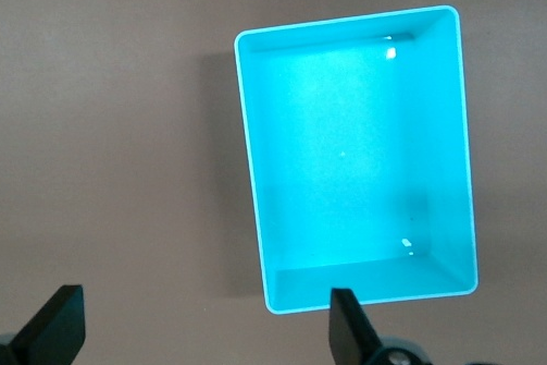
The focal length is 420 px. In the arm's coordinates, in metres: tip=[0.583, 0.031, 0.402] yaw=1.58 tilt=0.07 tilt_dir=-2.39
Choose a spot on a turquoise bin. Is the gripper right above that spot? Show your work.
Turquoise bin: at (256, 173)
Spot straight below the gripper: (242, 169)
Gap right in the image ≈ 0.018 m
Gap up in the image ≈ 0.005 m
Image right, in the arm's axes = (cos(yaw), sin(yaw)) = (cos(1.58), sin(1.58)) = (-0.009, 1.000)
Image up, in the arm's axes = (-sin(yaw), cos(yaw)) = (-1.000, -0.009)
Move = gap right · image right + gap up · image up = 0.018 · (-0.009, 1.000) + 0.005 · (-1.000, -0.009) = (-0.005, 0.018) m
New position = tip + move = (0.583, 0.031) + (-0.005, 0.018) = (0.578, 0.049) m
Length of the move = √((-0.005)² + 0.018²) = 0.019 m
Lined up (within 0.02 m)? 0.019 < 0.02, so yes
